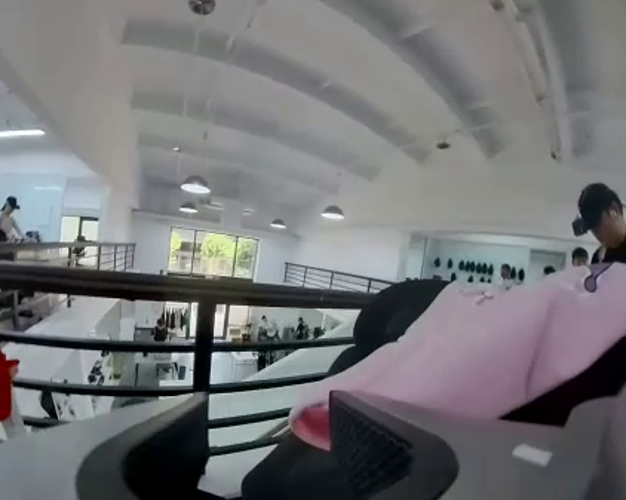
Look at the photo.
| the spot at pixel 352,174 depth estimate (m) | 5.8 |
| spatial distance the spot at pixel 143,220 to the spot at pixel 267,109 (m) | 4.9 |
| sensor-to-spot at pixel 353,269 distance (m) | 6.5 |
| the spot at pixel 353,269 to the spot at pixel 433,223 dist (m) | 2.5 |
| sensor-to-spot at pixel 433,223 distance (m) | 4.9 |
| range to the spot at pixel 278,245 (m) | 7.5 |
